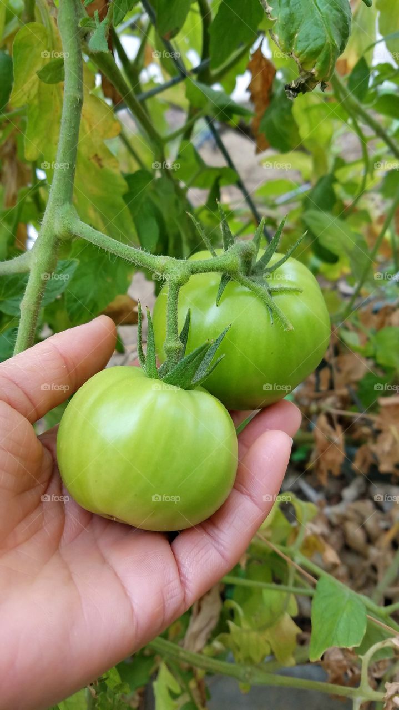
- the tomato calyx at (x=254, y=266) distance from viewpoint: 31.9 centimetres
- the dried brown leaf at (x=261, y=93) span: 5.6 centimetres
- gripper opening for the green tomato at (x=146, y=450): 6.4 centimetres
- the tomato calyx at (x=254, y=266) width: 4.3 centimetres
- width (the branch of tomato plant at (x=254, y=672)): 0.9 centimetres
- far object the dried brown leaf at (x=261, y=93) vs the green tomato at (x=146, y=450): The dried brown leaf
